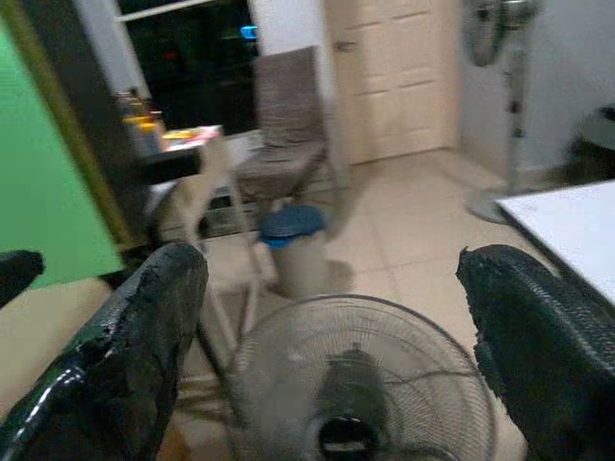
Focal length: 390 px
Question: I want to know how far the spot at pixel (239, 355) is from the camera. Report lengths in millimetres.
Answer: 614 millimetres

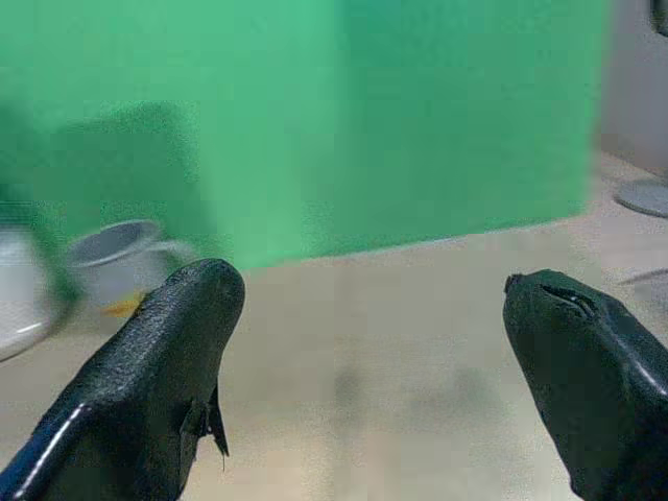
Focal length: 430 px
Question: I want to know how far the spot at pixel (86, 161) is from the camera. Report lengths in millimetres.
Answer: 395 millimetres

